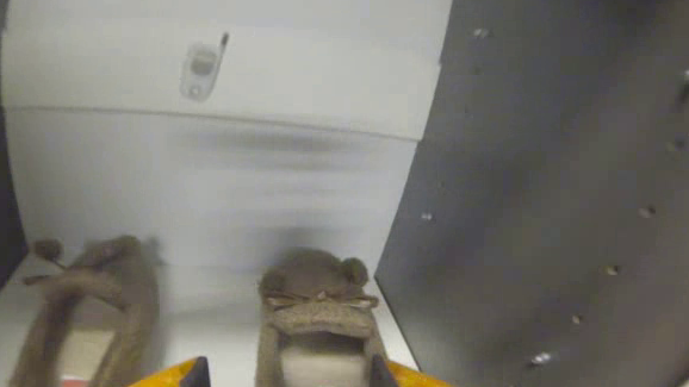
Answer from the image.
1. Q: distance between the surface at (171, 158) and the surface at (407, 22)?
approximately 8.4 inches
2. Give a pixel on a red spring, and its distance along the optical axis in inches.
not in this picture
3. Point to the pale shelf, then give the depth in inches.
(222, 330), 10.4 inches
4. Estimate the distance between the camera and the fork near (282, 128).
can't see any fork
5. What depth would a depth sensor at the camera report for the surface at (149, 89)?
approximately 9.6 inches
